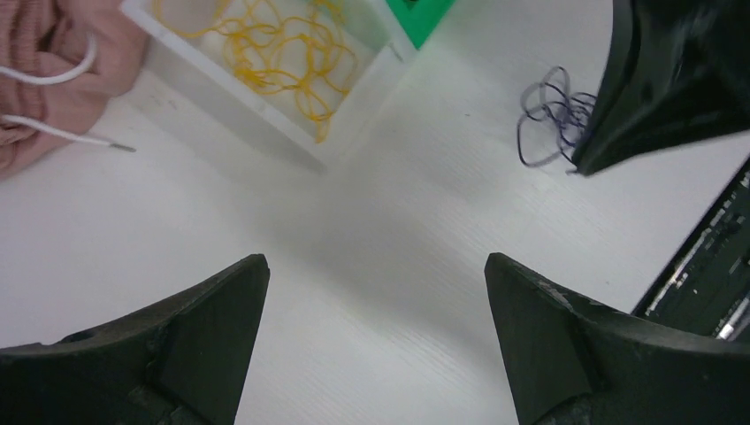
Want the white drawstring seen at 71,74 farther from the image centre? Push it from which side, right or left?
=> Right.
Would a small pan to the right move the white drawstring seen at 71,74 closer to the edge of the picture?
=> Yes.
Was the camera aimed too far right to have the pink garment seen at 45,26 centred?
=> Yes.
Suppose a half-photo thumbnail must include the part of the pink garment seen at 45,26. Which half, left or right, should it show?
=> Left.
